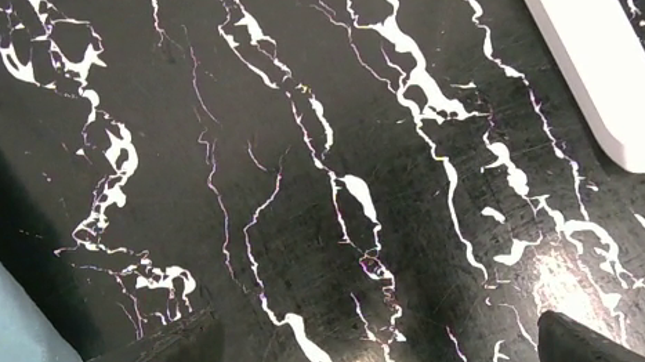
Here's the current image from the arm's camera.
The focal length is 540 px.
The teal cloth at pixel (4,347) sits 8.1 in from the gripper's fingertips.
